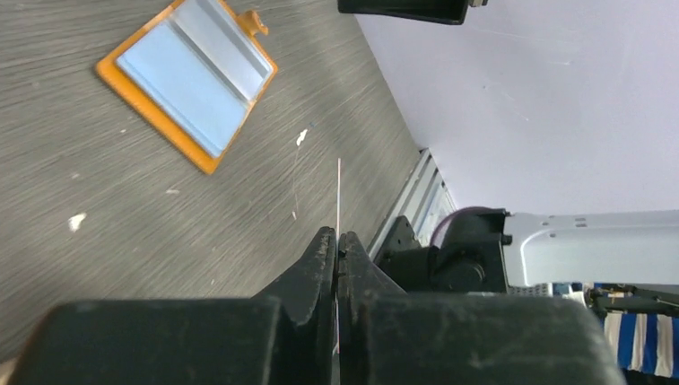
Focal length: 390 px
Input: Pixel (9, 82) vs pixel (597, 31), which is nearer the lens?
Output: Pixel (9, 82)
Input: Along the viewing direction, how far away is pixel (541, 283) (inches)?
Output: 14.1 inches
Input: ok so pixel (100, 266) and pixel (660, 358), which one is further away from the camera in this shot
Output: Pixel (660, 358)
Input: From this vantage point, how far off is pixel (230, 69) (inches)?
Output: 13.2 inches
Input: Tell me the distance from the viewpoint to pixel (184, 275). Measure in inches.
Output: 10.4 inches
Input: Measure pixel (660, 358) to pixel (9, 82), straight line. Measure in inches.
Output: 67.5 inches
